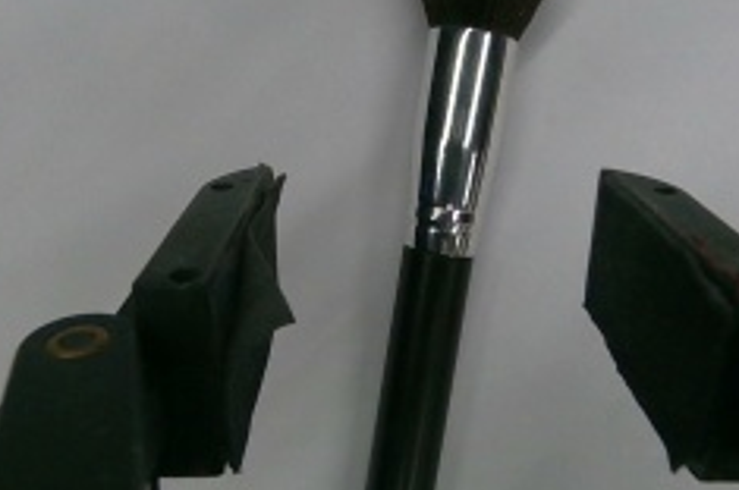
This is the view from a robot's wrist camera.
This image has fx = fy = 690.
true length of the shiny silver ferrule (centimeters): 5.0
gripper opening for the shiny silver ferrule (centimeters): 1.8
